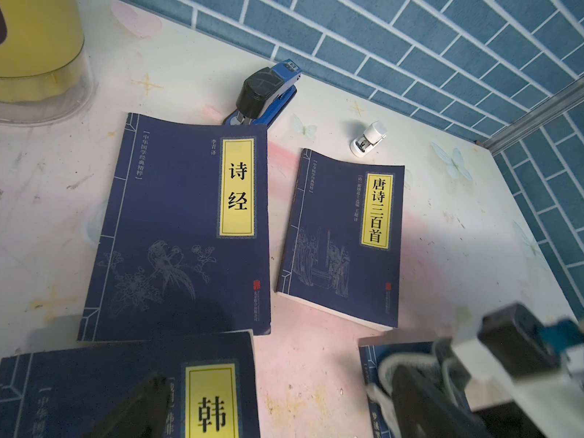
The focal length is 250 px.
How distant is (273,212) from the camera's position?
0.873 feet

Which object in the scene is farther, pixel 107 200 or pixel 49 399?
pixel 107 200

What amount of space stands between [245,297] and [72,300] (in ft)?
0.385

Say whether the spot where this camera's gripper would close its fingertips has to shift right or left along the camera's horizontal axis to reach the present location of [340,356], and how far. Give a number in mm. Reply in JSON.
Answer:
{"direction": "right", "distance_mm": 51}

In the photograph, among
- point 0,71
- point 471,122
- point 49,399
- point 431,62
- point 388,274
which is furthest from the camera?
point 471,122

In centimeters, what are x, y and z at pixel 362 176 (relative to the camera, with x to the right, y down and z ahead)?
(8.8, -4.9, 31.9)

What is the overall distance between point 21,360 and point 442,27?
590 millimetres

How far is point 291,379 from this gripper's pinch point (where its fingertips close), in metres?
0.129

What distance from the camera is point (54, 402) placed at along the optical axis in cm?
11.2

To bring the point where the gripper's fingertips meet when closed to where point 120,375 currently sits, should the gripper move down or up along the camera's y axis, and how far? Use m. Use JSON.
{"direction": "down", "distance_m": 0.023}

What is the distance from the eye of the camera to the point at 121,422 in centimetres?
6.2

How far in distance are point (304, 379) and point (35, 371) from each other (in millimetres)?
179

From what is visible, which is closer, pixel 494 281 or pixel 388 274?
pixel 388 274

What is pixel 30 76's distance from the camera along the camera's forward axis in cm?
16.2

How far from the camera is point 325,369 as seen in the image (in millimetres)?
217

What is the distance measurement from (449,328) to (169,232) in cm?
34.5

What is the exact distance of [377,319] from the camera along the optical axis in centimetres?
24.7

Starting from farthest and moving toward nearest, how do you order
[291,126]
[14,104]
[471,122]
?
[471,122], [291,126], [14,104]

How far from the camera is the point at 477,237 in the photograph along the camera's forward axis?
442mm

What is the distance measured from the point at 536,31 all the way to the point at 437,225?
0.347m

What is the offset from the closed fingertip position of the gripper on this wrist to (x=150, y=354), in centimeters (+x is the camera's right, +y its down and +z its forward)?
(-7.5, 1.5, 3.8)

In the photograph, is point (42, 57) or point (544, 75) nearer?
point (42, 57)

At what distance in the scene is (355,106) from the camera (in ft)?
1.411

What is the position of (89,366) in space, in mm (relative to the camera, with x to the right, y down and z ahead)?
(-109, 74, 123)

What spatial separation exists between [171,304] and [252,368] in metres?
0.081

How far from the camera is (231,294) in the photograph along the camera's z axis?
0.629 ft

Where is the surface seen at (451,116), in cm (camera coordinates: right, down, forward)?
(35.6, -21.3, 58.1)
